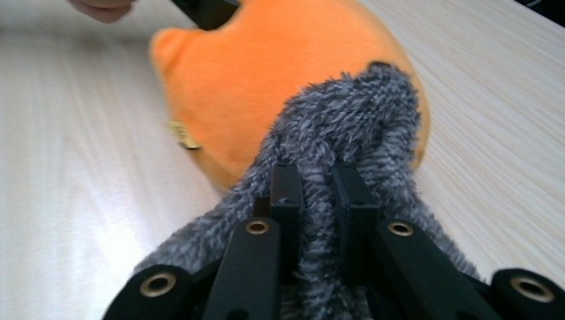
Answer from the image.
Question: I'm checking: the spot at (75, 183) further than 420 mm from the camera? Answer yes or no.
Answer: no

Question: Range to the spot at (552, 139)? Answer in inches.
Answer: 9.2

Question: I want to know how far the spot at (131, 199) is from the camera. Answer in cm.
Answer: 17.0

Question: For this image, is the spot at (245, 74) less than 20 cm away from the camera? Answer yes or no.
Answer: yes

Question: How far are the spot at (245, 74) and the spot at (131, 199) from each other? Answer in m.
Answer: 0.112

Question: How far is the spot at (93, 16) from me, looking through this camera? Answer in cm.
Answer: 21.2

